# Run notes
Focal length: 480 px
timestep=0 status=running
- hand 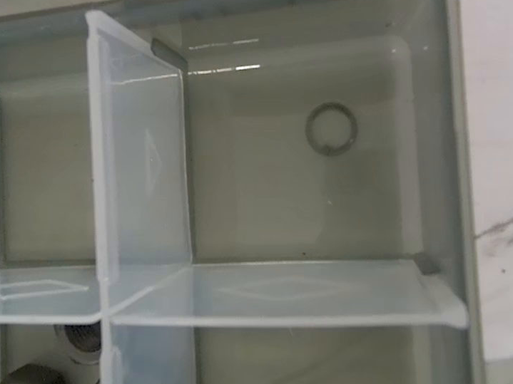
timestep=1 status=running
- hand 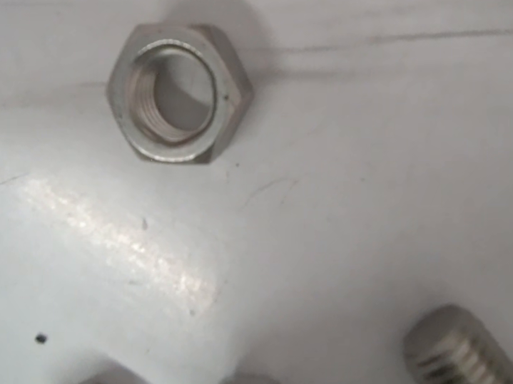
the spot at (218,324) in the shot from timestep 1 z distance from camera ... 107 millimeters.
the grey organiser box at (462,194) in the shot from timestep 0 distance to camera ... 95 millimeters.
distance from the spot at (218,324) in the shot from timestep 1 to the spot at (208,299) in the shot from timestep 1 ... 6 millimeters.
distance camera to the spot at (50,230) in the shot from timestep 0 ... 168 millimeters.
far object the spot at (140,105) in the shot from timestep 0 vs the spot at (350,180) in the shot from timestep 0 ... The spot at (350,180) in the shot from timestep 0.
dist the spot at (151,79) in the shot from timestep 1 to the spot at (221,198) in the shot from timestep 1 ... 27 millimeters.
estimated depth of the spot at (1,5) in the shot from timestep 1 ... 97 millimeters.
